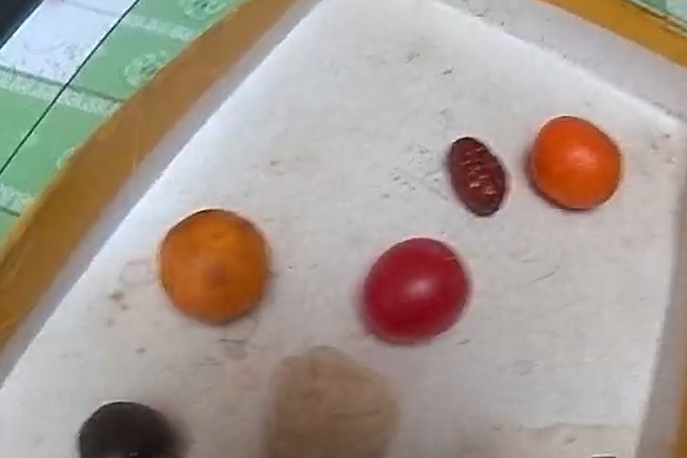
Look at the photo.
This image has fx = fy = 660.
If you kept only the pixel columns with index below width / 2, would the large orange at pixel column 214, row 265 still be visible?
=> yes
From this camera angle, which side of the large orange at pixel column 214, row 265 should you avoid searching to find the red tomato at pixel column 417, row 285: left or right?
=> left
